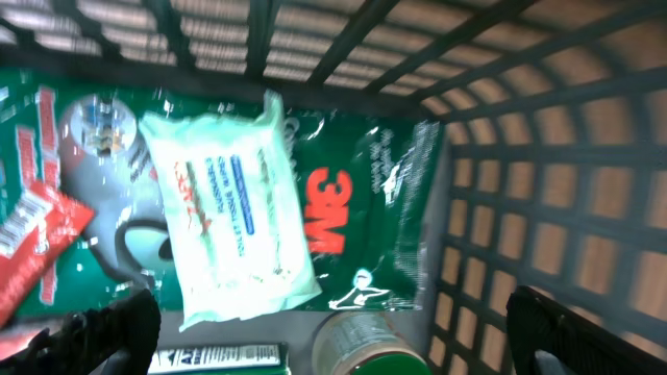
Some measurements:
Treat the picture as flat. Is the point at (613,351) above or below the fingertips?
Below
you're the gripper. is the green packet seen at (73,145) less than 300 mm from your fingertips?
Yep
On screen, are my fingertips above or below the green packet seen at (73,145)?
Below
